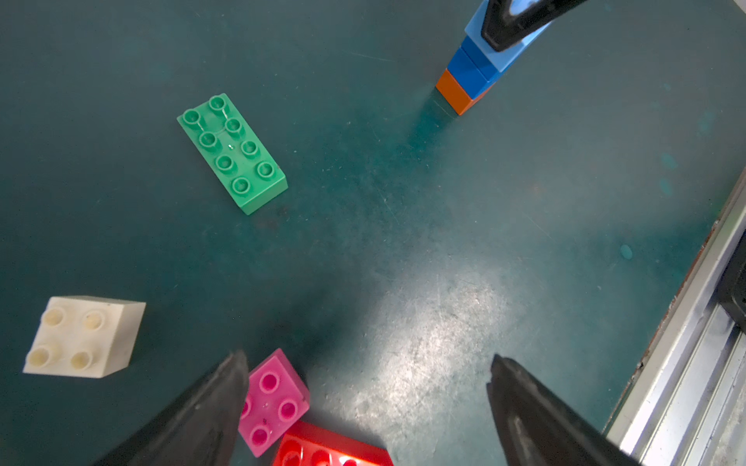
Trimming the image from the top edge downward, which of the green brick at (234,152) or the small pink brick at (278,397) stays visible longer?
[A] the small pink brick [B] the green brick
A
If you slide a card upward over the picture from the bottom, which of the green brick at (234,152) or the small pink brick at (278,397) disappears later?
[A] the small pink brick [B] the green brick
B
If you guide a person sharing the camera's view toward the green brick at (234,152) by clock directions, with 12 straight ahead, is it closer to 3 o'clock or 9 o'clock?
[A] 3 o'clock [B] 9 o'clock
B
